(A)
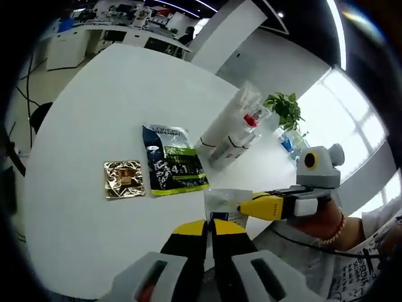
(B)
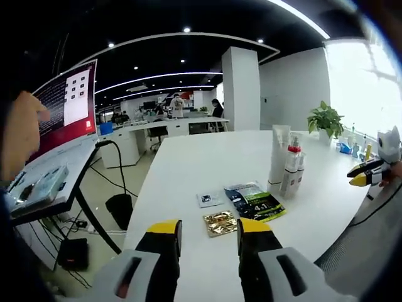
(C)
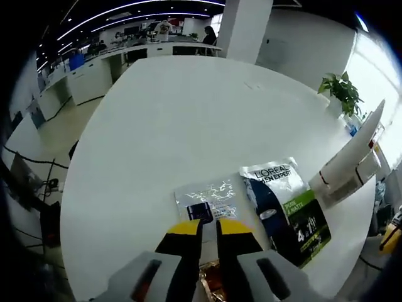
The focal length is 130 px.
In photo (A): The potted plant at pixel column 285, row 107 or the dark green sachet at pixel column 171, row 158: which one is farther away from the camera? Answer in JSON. {"answer": "potted plant"}
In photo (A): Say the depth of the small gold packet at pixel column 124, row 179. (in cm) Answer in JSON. {"answer_cm": 17.2}
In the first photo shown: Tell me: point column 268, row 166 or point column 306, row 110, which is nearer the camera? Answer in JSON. {"answer": "point column 268, row 166"}
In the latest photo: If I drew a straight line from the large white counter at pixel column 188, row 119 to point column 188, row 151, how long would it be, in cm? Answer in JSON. {"answer_cm": 7.0}
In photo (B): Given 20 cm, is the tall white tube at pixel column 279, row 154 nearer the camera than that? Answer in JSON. {"answer": false}
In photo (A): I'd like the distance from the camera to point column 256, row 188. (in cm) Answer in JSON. {"answer_cm": 36.0}
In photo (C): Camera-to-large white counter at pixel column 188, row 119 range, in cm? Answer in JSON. {"answer_cm": 21.4}
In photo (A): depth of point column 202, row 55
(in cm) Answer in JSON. {"answer_cm": 199.6}
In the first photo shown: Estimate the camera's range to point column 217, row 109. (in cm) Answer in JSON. {"answer_cm": 52.8}
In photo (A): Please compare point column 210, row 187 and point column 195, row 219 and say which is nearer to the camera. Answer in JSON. {"answer": "point column 195, row 219"}
